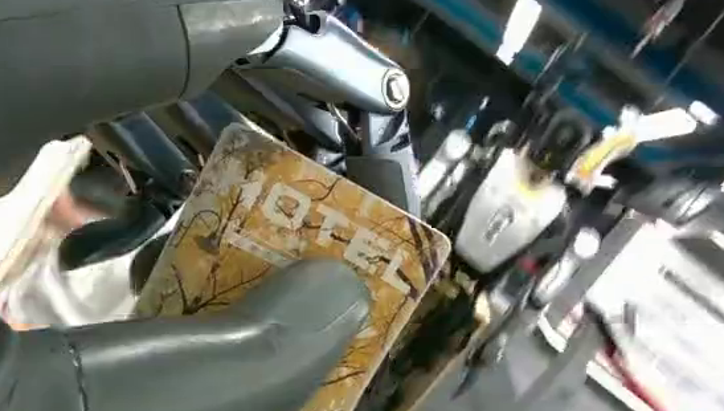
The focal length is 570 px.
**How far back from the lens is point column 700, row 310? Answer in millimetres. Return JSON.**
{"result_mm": 5148}

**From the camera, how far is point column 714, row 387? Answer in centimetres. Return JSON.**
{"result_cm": 519.5}

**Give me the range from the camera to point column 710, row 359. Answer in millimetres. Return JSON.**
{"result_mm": 5178}

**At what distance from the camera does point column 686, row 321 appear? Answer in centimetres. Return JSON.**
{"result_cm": 515.6}

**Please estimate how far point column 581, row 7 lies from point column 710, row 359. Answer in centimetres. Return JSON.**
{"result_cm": 384.3}

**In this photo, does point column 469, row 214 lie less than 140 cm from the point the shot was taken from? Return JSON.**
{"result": false}

